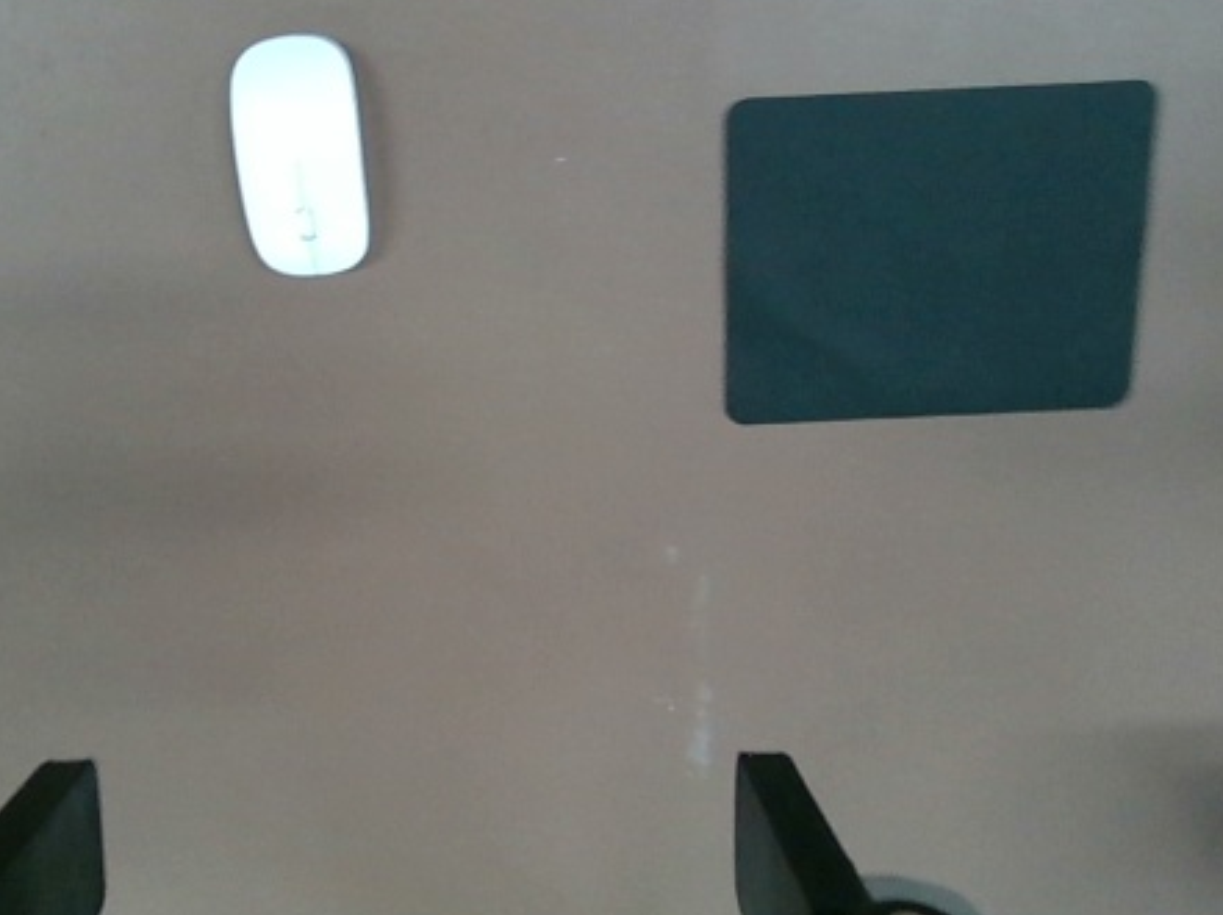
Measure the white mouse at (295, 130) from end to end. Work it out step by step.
True size ≈ 11.3 cm
Endpoints: (287, 37), (310, 275)
Apparent size = sqrt((310 - 287)^2 + (275 - 37)^2) = 239 px
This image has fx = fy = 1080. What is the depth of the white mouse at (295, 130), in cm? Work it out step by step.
Distance from the camera = focal length * true size / apparent size = 1080 * 11.3 / 239 = 51.1 cm
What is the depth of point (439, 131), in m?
0.518
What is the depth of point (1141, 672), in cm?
58.9
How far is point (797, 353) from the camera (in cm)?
54.4
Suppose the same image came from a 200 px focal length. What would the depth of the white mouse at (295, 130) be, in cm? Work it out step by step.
Distance from the camera = focal length * true size / apparent size = 200 * 11.3 / 239 = 9.5 cm
